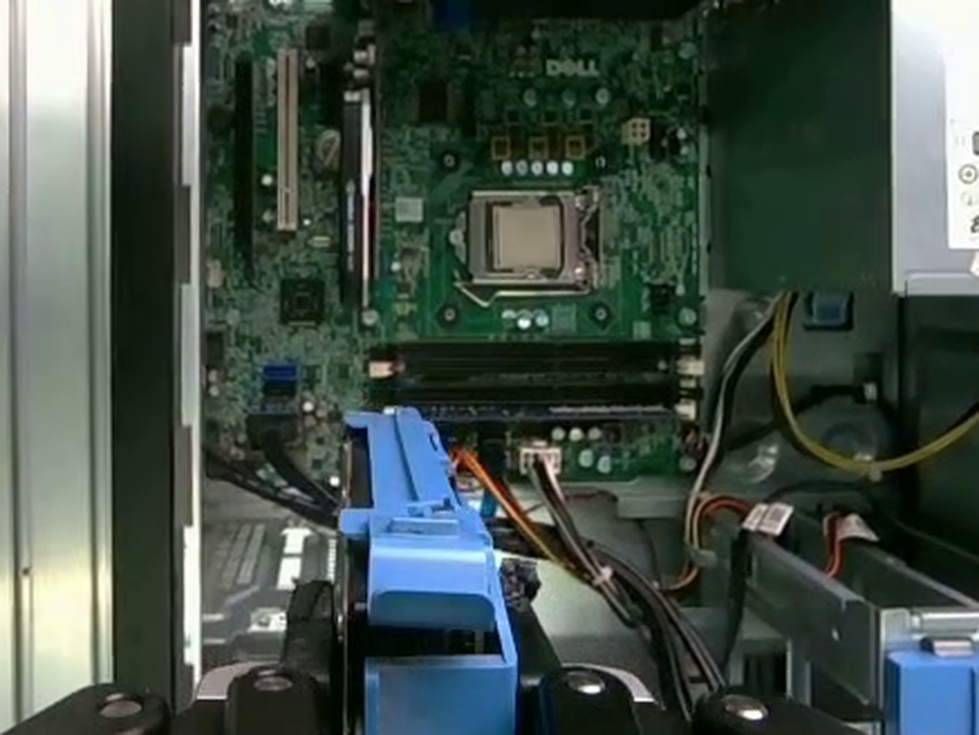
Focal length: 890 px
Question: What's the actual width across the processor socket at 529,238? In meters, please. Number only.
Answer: 0.064

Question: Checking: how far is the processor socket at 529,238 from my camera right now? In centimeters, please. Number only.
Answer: 43.0

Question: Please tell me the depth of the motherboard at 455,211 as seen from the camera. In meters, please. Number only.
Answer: 0.433

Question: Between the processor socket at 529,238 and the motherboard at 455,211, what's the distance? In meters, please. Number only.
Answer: 0.038

